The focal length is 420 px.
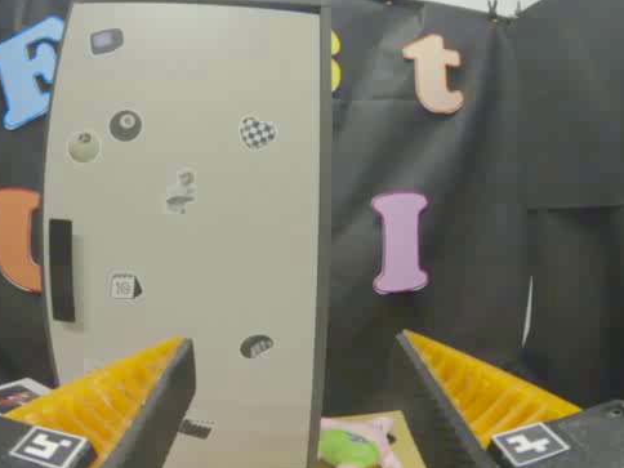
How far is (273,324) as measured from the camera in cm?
55.9

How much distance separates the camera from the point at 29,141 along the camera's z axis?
92.0 centimetres

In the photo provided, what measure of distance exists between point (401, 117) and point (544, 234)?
0.579 metres

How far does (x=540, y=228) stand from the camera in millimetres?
1137

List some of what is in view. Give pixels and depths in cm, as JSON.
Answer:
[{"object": "tall pale shoe cabinet", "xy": [192, 223], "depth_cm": 53.1}, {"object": "dark vertical handle", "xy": [62, 270], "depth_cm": 49.5}, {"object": "paper card", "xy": [1, 396], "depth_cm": 68.2}]

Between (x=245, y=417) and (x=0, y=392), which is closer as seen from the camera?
(x=245, y=417)

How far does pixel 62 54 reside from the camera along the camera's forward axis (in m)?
0.478

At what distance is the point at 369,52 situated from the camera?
111.5 cm

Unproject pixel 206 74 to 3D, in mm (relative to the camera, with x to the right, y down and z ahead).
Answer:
(-141, -246, 519)

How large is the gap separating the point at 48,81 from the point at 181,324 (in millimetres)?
896

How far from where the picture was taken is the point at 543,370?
1.101 meters

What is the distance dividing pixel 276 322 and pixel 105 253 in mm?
253

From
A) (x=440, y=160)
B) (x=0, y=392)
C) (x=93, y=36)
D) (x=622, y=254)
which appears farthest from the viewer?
(x=440, y=160)

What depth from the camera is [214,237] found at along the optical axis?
537mm

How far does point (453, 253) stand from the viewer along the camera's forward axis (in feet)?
3.836

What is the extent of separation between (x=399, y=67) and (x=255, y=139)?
2.586 feet

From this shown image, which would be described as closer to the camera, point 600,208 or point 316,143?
point 316,143

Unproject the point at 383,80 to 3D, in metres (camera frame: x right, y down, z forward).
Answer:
(0.210, -0.493, 1.115)
